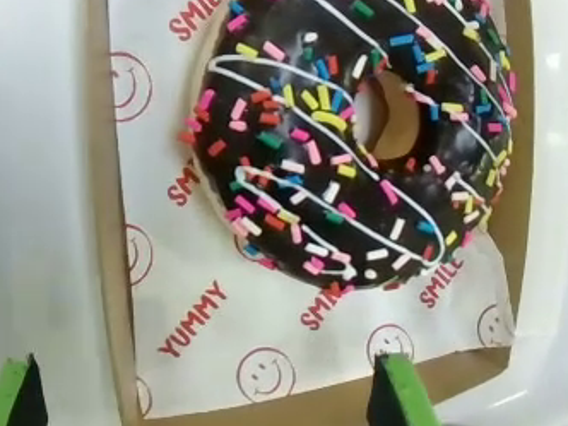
**What's the length of the vector from the brown cardboard holder at <124, 185> to the spot at pixel <348, 245>? No need to be exact.**
The distance from the brown cardboard holder at <124, 185> to the spot at pixel <348, 245> is 0.06 m.

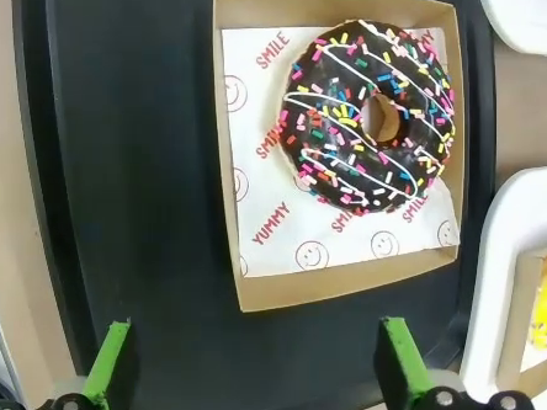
**What's the length of the vector from the holder at <265, 276> to the donut at <372, 113>? No need to be exact.**
The distance from the holder at <265, 276> to the donut at <372, 113> is 0.10 m.

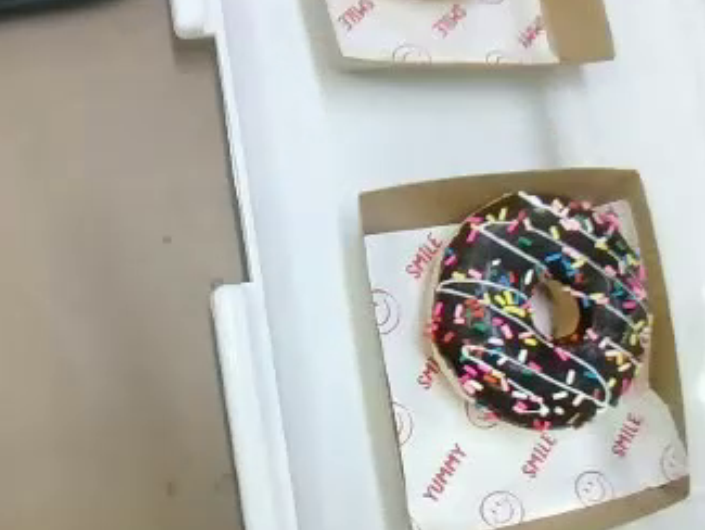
**What's the length of the vector from the spot at pixel <276, 242> to the sprinkled chocolate donut at <493, 326>? No need to be exact.**
The distance from the spot at pixel <276, 242> to the sprinkled chocolate donut at <493, 326> is 0.09 m.

